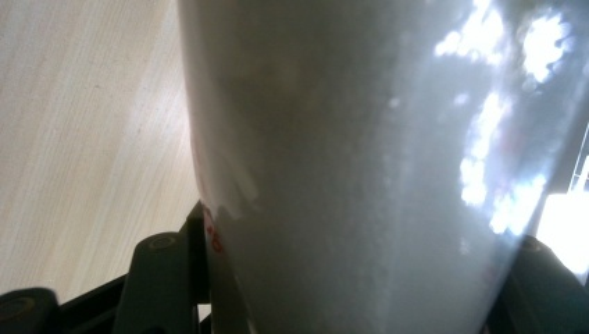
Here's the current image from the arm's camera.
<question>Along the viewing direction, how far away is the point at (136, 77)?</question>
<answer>Approx. 21.0 cm.</answer>
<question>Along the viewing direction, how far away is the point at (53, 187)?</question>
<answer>Approx. 17.4 cm.</answer>
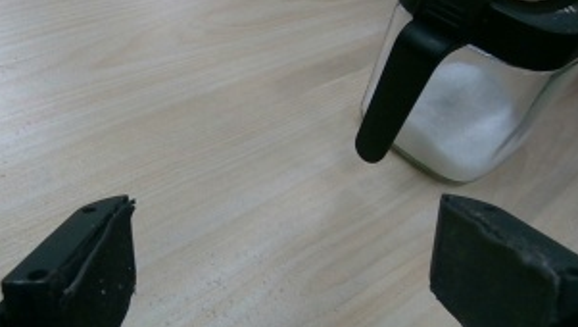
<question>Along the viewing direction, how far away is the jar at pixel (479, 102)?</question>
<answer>Approx. 18.4 cm.</answer>
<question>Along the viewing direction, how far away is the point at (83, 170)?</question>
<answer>Approx. 18.2 cm.</answer>
